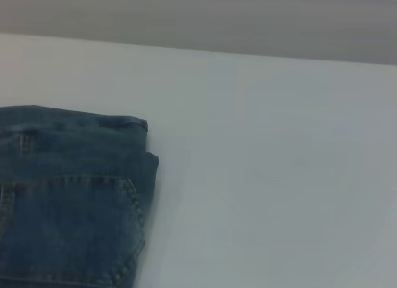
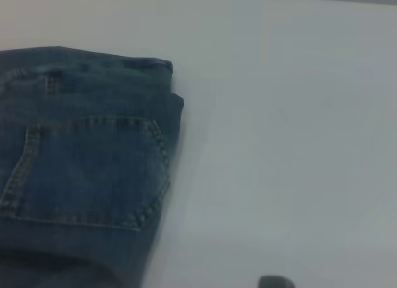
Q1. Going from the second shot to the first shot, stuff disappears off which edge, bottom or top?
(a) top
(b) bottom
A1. b

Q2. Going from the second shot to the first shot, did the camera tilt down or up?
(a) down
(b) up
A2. b

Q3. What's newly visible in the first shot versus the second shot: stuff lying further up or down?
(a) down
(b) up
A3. b

